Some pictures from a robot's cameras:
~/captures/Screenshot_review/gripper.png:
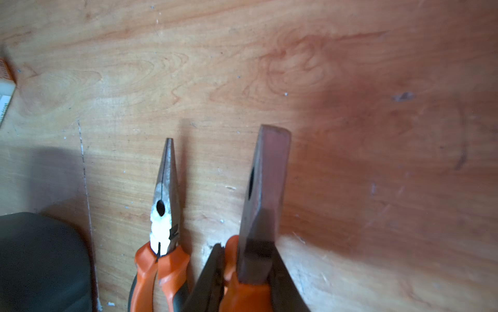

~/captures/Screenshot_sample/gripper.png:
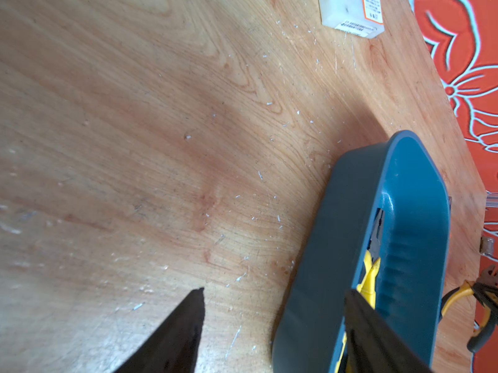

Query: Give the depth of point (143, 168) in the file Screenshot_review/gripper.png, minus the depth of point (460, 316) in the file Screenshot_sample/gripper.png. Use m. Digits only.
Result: -0.292
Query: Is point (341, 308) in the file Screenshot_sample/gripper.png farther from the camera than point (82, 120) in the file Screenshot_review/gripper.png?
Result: No
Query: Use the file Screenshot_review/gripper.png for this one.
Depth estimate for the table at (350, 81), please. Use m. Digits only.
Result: 0.090
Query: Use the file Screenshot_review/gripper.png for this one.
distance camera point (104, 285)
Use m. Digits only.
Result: 0.173
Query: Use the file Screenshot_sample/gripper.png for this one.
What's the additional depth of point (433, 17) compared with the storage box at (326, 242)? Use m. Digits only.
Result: 0.157
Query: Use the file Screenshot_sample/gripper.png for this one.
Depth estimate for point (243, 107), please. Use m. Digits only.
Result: 0.164
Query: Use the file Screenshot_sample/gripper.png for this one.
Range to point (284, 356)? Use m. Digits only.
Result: 0.154
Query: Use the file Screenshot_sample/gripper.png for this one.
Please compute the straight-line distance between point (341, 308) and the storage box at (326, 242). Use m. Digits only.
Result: 0.049
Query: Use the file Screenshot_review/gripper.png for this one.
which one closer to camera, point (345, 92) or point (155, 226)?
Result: point (345, 92)
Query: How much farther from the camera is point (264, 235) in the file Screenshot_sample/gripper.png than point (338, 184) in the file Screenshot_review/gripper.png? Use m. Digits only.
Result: 0.080
